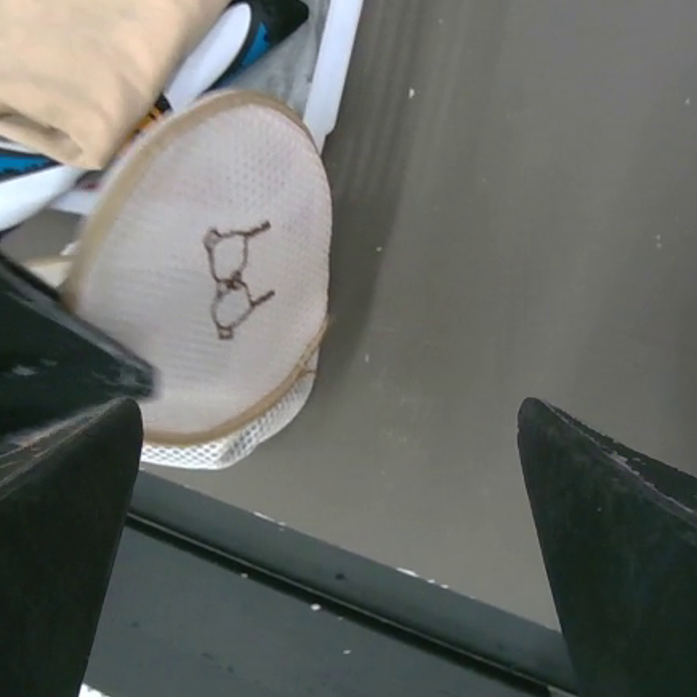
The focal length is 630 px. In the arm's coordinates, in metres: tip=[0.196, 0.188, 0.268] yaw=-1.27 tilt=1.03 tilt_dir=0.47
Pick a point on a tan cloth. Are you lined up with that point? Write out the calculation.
Tan cloth: at (50, 39)
Where the gripper would land if it went straight down: (441, 411)
Offset right in the picture ~ -0.208 m
Offset up in the picture ~ 0.211 m
Picture right, in the arm's axes = (cos(yaw), sin(yaw)) = (cos(-1.27), sin(-1.27)) = (0.296, -0.955)
Picture up, in the arm's axes = (-sin(yaw), cos(yaw)) = (0.955, 0.296)
Move = offset right * picture right + offset up * picture up = -0.208 * (0.296, -0.955) + 0.211 * (0.955, 0.296) = (0.140, 0.261) m
Target = tip + move = (0.196, 0.188) + (0.140, 0.261) = (0.336, 0.449) m
Length of the move = sqrt(0.140**2 + 0.261**2) = 0.296 m
Lined up (within 0.02 m)? 0.296 >= 0.02, so no
